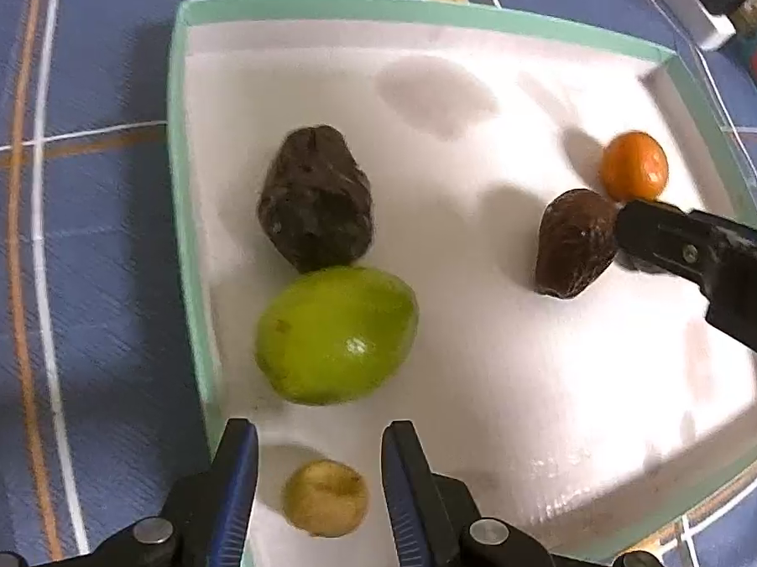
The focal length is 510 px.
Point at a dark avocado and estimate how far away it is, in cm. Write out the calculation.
Location: (316, 199)
Opposite edges: (257, 209), (369, 188)
Apparent size = √((369 − 257)² + (209 − 188)²) = 114 px
Real size ≈ 3.5 cm
Depth = focal length × real size / apparent size = 510 × 3.5 / 114 = 15.7 cm
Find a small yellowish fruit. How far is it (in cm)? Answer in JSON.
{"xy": [325, 498], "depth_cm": 13.4}
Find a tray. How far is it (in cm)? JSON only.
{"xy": [189, 211], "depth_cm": 14.9}
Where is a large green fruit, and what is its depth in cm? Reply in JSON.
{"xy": [336, 335], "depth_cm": 13.4}
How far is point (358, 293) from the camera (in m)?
0.140
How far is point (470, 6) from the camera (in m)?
0.199
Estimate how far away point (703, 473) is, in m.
0.176
